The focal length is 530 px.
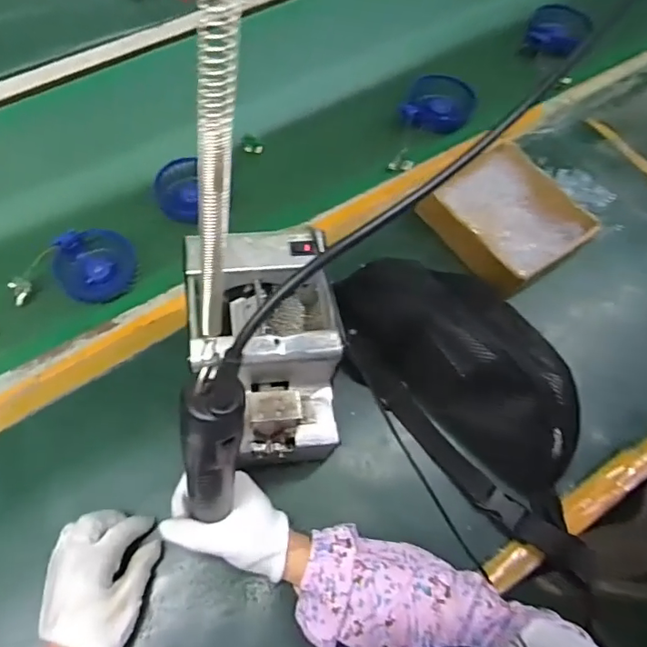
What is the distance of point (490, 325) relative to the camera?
0.567 metres

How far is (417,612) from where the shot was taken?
0.427 meters

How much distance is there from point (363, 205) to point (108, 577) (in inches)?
18.84

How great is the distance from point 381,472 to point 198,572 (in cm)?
20.3

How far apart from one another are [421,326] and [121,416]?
0.318 metres

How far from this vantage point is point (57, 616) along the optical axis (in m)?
0.389

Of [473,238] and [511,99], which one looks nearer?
[473,238]

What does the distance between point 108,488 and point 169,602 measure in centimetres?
11.6

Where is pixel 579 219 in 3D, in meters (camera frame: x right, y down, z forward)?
(0.281, -0.117, 0.639)

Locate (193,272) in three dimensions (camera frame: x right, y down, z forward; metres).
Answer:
(-0.113, -0.043, 0.434)

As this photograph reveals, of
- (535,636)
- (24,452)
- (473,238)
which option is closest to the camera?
(535,636)

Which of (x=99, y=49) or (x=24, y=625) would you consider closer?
(x=24, y=625)

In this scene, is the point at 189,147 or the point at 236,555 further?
the point at 189,147

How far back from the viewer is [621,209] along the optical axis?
71.5 cm

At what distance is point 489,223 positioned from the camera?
669mm

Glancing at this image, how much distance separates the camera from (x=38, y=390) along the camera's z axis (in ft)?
1.674

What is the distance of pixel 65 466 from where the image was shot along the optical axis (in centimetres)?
48.3

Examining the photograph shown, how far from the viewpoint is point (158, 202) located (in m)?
0.623

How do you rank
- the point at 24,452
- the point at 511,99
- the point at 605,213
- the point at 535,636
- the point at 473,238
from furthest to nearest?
the point at 511,99 → the point at 605,213 → the point at 473,238 → the point at 24,452 → the point at 535,636

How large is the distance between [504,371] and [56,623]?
447mm

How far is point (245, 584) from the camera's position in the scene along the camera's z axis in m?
0.470

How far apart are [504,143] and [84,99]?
1.873 ft

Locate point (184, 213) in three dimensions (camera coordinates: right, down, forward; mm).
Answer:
(-171, -134, 620)
